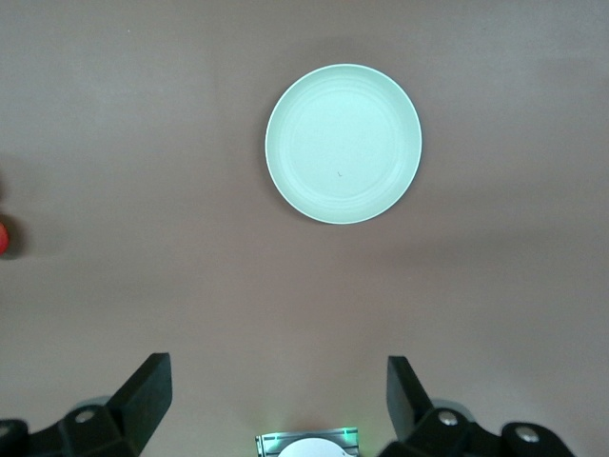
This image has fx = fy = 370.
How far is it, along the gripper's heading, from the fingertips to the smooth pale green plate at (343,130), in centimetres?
39.8 cm
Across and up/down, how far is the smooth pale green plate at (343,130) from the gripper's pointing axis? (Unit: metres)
0.069 m to the right, 0.160 m up
